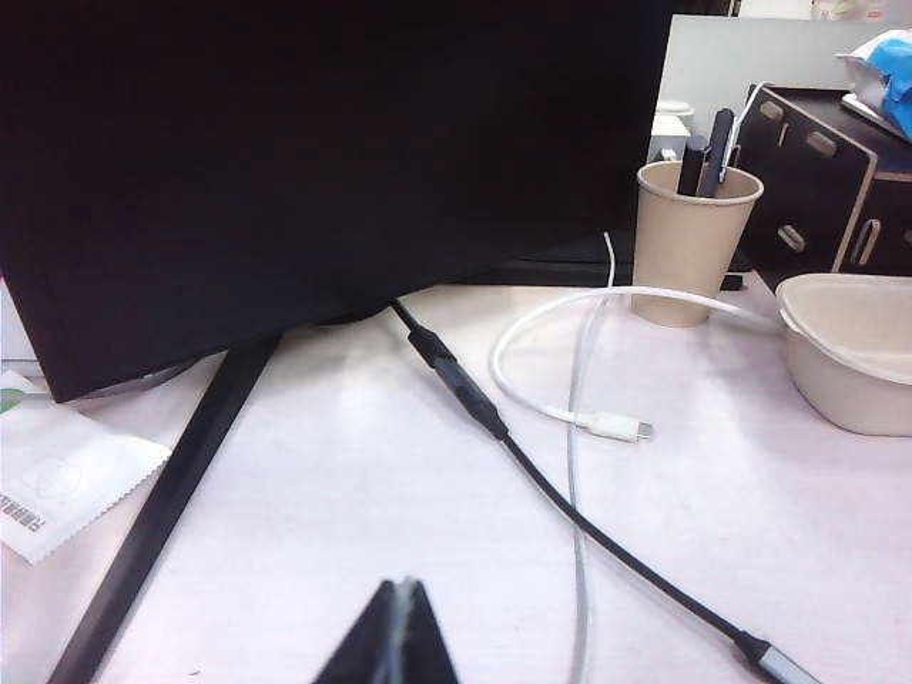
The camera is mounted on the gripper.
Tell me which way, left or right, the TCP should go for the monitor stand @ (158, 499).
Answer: left
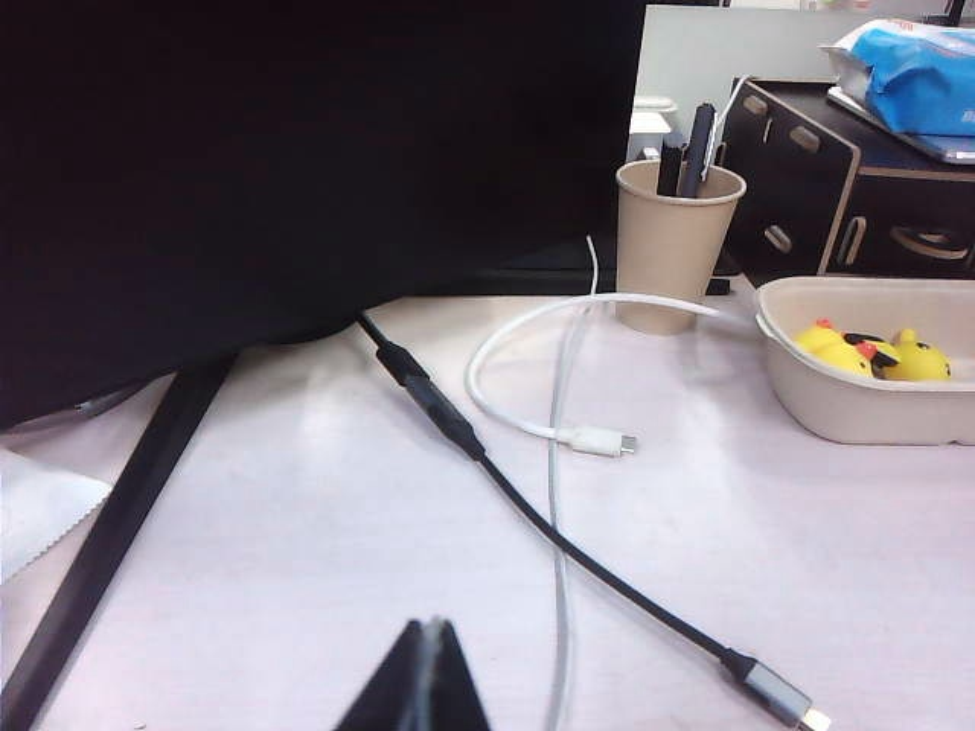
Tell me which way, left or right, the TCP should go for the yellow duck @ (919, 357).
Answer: right
